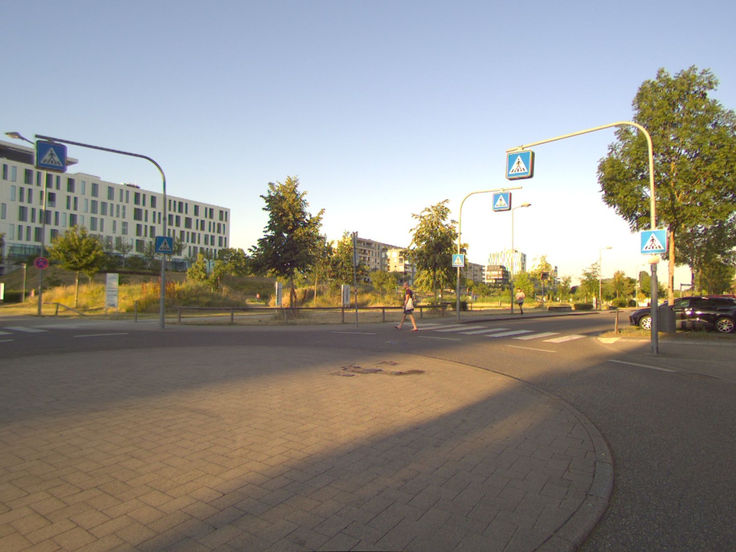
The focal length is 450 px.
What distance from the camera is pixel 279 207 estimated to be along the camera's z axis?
21.3 metres

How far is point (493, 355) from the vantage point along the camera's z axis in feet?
32.6

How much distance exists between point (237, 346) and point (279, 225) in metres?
11.8

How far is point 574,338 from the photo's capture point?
14331 mm

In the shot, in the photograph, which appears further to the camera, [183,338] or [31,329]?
[31,329]

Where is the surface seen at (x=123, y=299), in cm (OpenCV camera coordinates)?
(-1581, 145, 2875)

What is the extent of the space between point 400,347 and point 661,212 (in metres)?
11.5

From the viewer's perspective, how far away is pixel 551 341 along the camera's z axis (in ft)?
44.6

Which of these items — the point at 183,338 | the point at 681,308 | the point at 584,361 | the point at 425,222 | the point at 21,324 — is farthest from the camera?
the point at 425,222

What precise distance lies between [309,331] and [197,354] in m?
5.23

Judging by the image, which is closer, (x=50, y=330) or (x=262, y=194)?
(x=50, y=330)

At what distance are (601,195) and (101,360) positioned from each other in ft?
57.7

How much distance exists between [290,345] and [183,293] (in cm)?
2210

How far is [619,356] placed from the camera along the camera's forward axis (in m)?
10.6

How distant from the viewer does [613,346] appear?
12782 mm

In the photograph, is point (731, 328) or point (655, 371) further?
point (731, 328)

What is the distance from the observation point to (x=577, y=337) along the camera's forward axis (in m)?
14.8

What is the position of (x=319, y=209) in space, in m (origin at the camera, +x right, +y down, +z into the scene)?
(-2.36, -3.08, 21.86)

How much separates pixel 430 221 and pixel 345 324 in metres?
12.4

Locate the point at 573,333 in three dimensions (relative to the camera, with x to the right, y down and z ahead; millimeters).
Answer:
(7331, 1962, 16334)

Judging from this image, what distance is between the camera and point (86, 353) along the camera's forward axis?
9.25 m

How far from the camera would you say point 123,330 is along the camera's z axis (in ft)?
45.6

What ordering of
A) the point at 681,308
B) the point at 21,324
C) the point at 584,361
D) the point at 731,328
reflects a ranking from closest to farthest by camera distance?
1. the point at 584,361
2. the point at 21,324
3. the point at 731,328
4. the point at 681,308
